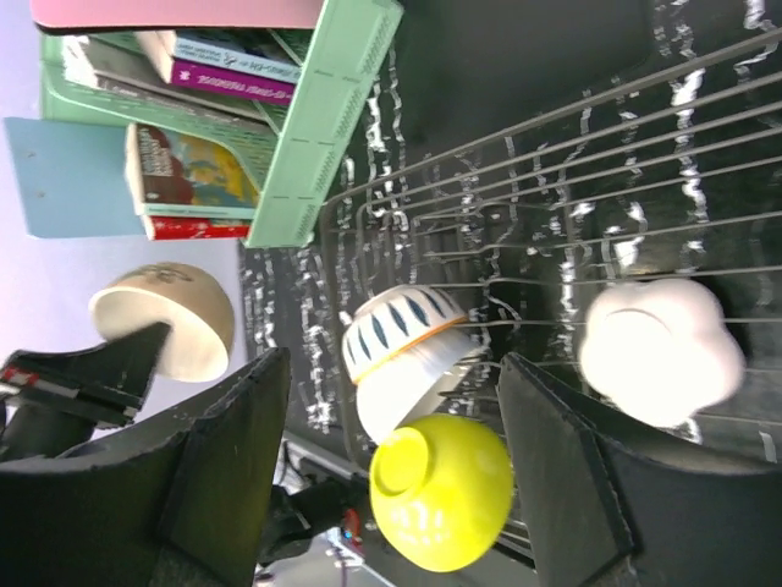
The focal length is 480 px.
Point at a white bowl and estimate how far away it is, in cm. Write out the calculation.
Position in the image: (657, 354)
Edge pixels: (626, 284), (688, 419)
Span in the image = √((688 − 626)² + (419 − 284)²) = 149 px
Real span ≈ 9.1 cm
Depth = focal length × real span / span in the image = 480 × 9.1 / 149 = 29.3 cm
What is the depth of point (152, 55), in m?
0.478
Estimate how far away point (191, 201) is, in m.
0.560
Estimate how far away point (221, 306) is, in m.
0.398
